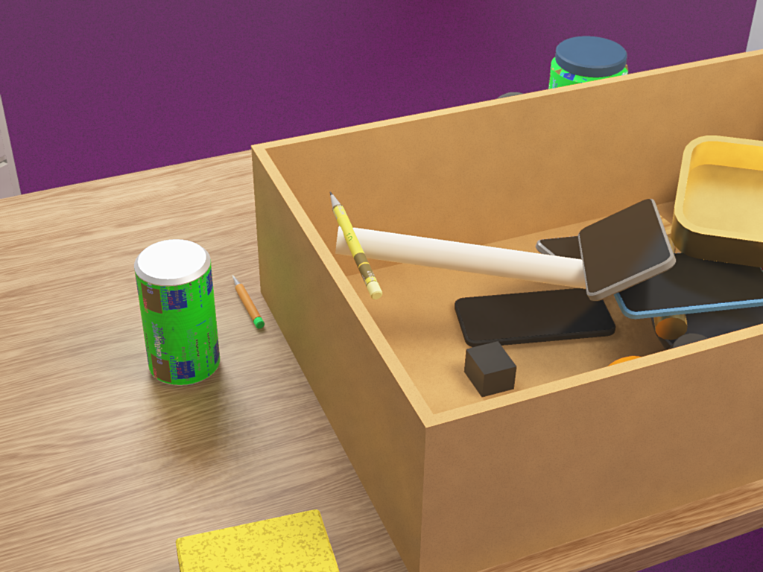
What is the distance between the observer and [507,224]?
1.242 m

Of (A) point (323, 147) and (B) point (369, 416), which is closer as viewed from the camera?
(B) point (369, 416)

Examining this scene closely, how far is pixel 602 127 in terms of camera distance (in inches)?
47.83

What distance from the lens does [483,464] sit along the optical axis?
827mm

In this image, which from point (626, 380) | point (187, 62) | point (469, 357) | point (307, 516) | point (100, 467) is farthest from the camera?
point (187, 62)

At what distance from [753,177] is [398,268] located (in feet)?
1.183

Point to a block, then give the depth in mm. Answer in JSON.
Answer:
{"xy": [489, 369], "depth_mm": 1042}

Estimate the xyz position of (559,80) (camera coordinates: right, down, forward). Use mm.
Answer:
(206, -238, 1348)

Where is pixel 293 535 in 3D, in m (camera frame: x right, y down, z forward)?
(-0.066, 0.188, 0.878)

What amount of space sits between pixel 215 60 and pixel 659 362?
2525 mm

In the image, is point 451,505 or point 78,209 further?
point 78,209

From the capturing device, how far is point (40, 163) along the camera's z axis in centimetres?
274.5

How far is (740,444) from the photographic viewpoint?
0.937m

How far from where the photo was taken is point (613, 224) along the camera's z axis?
3.508 ft

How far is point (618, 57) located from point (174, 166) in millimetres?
530

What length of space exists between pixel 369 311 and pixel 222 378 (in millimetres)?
166

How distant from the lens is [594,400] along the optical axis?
83.4cm

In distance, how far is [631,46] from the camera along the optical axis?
10.768ft
